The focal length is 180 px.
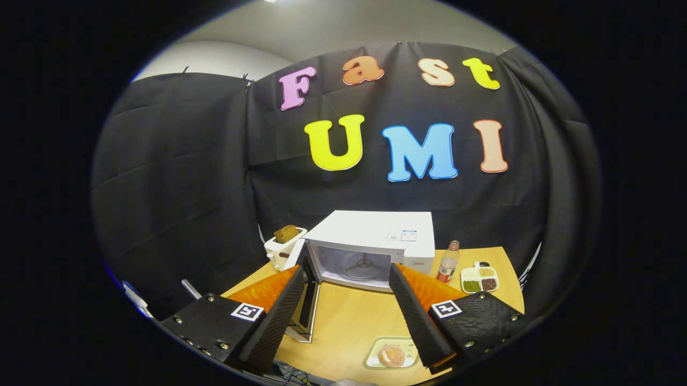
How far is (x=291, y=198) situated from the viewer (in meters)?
1.038

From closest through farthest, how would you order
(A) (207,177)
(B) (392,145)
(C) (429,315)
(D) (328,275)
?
1. (C) (429,315)
2. (D) (328,275)
3. (B) (392,145)
4. (A) (207,177)

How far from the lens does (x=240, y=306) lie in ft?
0.206

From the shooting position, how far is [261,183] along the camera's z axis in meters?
1.029

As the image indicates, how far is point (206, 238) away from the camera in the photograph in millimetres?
913

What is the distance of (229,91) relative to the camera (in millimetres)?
895

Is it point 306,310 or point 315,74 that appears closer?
point 306,310

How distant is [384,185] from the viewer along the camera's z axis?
84.3 centimetres

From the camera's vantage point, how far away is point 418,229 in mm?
496

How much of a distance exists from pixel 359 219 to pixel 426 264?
0.328 metres

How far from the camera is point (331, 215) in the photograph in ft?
2.343

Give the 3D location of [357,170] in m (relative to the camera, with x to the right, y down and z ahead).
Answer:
(0.069, -0.151, 0.875)

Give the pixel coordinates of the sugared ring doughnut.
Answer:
(391, 355)

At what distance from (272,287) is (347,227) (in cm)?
48.6

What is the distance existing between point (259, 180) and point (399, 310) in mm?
1087

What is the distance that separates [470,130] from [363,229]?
0.725 m

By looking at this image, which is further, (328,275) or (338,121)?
(338,121)

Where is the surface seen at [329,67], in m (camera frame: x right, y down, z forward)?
(-0.089, -0.899, 0.767)

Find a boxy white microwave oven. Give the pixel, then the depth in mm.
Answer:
(375, 244), 451 mm
